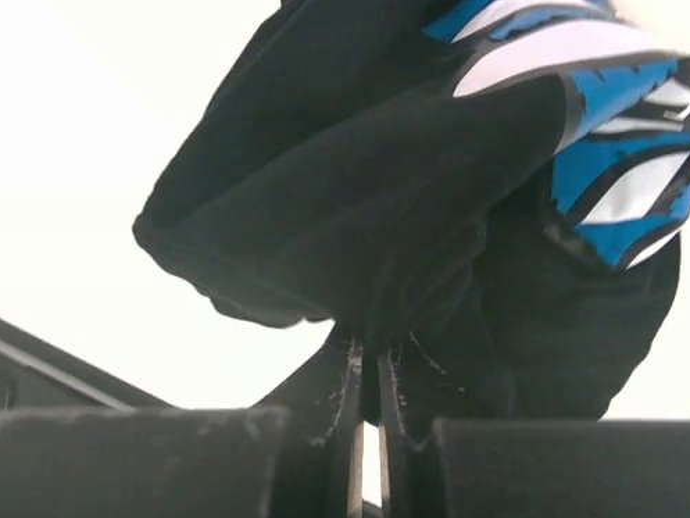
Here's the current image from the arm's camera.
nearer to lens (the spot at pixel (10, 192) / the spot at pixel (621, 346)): spot at pixel (621, 346)
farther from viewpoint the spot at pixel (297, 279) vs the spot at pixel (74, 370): spot at pixel (74, 370)
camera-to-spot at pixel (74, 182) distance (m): 0.43
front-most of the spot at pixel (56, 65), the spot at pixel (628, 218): spot at pixel (628, 218)
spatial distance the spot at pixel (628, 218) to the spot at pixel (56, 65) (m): 0.40
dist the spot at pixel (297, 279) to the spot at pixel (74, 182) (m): 0.36
